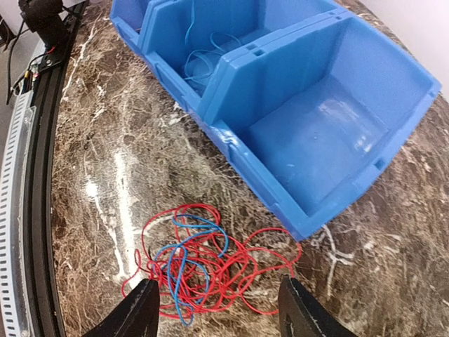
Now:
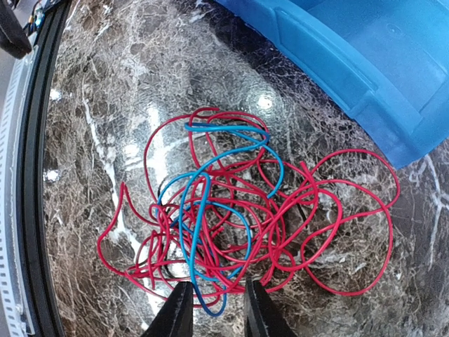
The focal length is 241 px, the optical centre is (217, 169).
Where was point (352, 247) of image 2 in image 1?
[271, 286]
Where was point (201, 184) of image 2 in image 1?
[179, 249]
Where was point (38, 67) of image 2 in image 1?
[38, 130]
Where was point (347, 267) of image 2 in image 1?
[269, 297]
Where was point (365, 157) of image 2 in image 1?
[281, 232]
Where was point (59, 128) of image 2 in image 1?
[66, 194]
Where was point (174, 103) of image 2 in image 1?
[158, 191]
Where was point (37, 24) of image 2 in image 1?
[33, 82]
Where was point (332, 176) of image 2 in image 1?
[258, 244]
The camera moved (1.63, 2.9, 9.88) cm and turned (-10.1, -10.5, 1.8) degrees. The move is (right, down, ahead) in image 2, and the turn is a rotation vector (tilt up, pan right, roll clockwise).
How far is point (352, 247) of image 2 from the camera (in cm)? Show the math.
Match in image 1: (271, 286)
Lens distortion: too large to triangulate
Estimated depth ≈ 12.9 cm
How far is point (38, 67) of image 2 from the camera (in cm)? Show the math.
Match in image 1: (38, 130)
Lens distortion: too large to triangulate
Estimated depth ≈ 25.8 cm
